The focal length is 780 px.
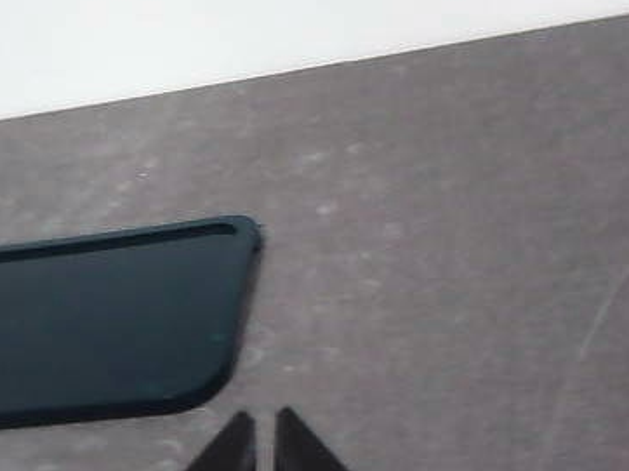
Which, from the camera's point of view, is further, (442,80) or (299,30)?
(299,30)

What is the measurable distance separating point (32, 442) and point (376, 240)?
0.667 ft

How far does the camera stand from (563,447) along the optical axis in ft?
0.93

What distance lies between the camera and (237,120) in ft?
2.06

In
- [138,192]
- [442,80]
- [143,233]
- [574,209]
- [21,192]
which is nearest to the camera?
[574,209]

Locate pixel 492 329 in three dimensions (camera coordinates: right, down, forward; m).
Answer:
(0.077, 0.041, 0.346)

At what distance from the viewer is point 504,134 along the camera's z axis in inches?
20.37

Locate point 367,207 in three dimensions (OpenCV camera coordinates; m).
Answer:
(0.031, -0.016, 0.464)

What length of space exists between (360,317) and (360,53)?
1.293 feet

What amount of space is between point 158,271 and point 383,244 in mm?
126

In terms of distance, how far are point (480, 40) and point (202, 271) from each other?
1.243 feet

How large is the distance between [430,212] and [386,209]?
26 millimetres

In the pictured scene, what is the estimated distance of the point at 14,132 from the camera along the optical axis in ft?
2.32

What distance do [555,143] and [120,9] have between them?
402 mm

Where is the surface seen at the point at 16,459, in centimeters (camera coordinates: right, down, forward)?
(-12.6, 9.5, 32.2)

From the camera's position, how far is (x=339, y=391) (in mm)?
326

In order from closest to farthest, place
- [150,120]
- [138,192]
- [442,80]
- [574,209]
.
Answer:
[574,209] < [138,192] < [442,80] < [150,120]

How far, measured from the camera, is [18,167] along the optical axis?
627mm

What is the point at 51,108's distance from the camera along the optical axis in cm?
73.9

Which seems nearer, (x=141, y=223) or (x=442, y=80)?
(x=141, y=223)

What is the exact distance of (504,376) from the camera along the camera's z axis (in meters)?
0.32

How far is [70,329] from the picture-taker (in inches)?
15.64

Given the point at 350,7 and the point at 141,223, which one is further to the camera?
the point at 350,7
